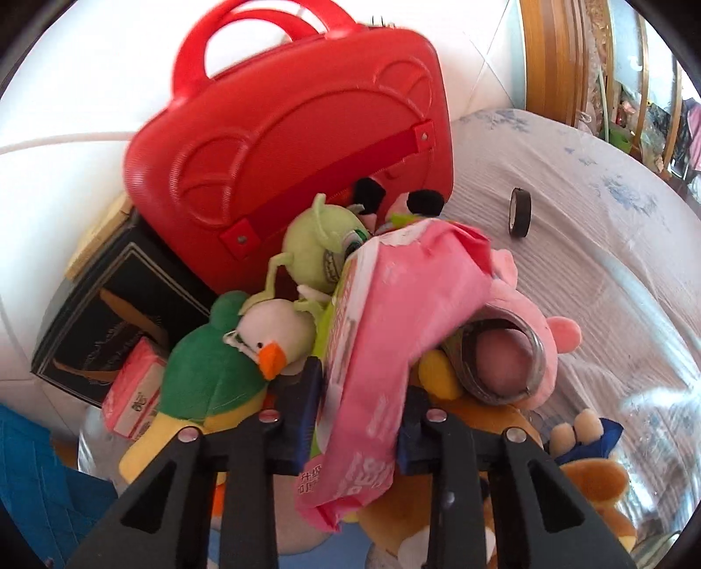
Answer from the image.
**Question:** Depth to the spot at pixel [394, 125], please.
**Answer:** 19cm.

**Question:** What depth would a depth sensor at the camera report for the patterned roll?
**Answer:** Not in frame.

**Question:** Determine whether the tape roll is positioned at a distance of less than 6cm from the camera. (yes/no)
**Answer:** No.

**Question:** What's the length of the vector from the red case at [285, 145] to the spot at pixel [444, 92]?
**Answer:** 17cm.

**Question:** At which pixel can you see the green monster, and how far away, in centimetres?
**Answer:** [316, 250], 18cm

